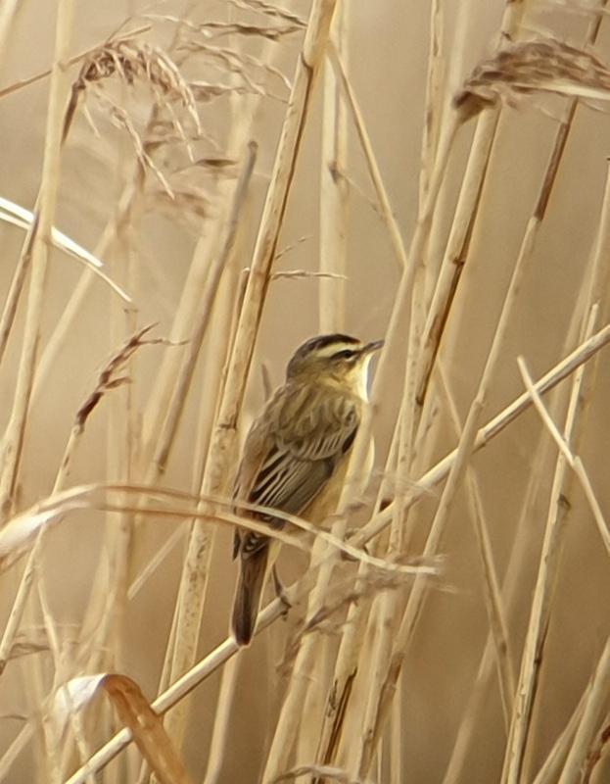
What's the depth to the small bird at column 299, row 454?
I'd estimate 54.6 cm.
